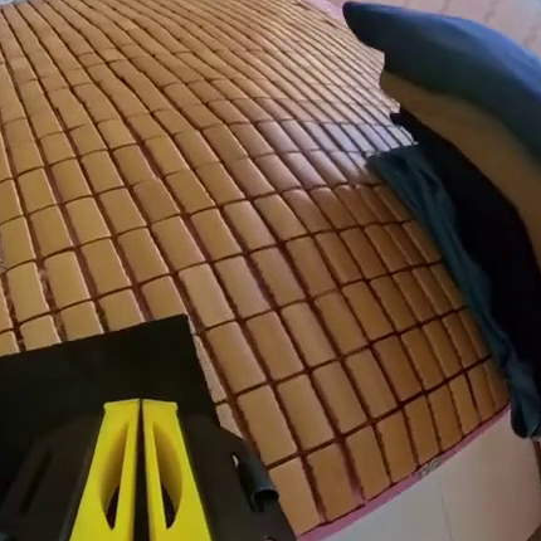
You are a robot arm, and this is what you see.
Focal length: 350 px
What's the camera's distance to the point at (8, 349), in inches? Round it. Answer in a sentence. Seen from the camera, the point at (8, 349) lies at a depth of 6 in.
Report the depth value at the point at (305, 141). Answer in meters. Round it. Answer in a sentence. The point at (305, 141) lies at roughly 0.32 m from the camera.
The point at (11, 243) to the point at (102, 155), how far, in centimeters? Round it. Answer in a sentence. Measured in 3D, the distance from the point at (11, 243) to the point at (102, 155) is 10 cm.
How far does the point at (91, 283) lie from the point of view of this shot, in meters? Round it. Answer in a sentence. From the viewpoint of this photo, the point at (91, 283) is 0.18 m away.
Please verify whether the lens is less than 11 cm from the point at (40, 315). no
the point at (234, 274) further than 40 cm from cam no
